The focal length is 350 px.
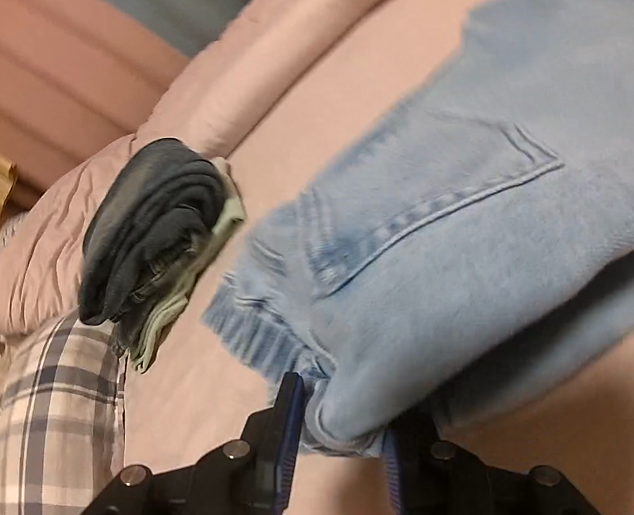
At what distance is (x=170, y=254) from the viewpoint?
30.8cm

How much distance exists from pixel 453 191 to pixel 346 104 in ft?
0.678

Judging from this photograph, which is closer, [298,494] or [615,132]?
[615,132]

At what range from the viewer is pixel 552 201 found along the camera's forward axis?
4.04 inches

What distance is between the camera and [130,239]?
0.933 feet

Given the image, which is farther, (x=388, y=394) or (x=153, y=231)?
(x=153, y=231)

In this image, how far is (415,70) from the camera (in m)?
0.255

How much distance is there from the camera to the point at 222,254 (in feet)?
1.050

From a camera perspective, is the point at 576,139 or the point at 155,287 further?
the point at 155,287

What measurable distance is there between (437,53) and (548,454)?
293 millimetres

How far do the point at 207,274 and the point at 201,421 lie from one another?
0.473 feet

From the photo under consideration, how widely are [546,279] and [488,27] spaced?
203 millimetres

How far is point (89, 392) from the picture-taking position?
347 millimetres

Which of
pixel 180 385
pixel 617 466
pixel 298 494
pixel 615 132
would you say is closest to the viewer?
pixel 617 466

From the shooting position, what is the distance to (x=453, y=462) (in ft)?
0.218

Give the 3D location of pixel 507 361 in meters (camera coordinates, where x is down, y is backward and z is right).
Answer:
(0.037, -0.109, 0.069)

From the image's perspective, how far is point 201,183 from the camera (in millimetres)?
301

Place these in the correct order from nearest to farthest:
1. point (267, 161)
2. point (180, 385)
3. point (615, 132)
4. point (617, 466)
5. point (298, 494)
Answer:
point (617, 466) < point (615, 132) < point (298, 494) < point (180, 385) < point (267, 161)

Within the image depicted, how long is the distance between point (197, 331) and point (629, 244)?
0.302 metres

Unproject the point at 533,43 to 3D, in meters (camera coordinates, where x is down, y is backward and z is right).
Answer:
(-0.141, -0.156, 0.130)

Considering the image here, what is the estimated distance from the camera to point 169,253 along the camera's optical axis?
1.009 ft

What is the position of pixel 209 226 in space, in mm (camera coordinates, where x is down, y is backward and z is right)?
(-31, -315, -100)

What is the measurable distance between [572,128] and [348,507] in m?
0.197
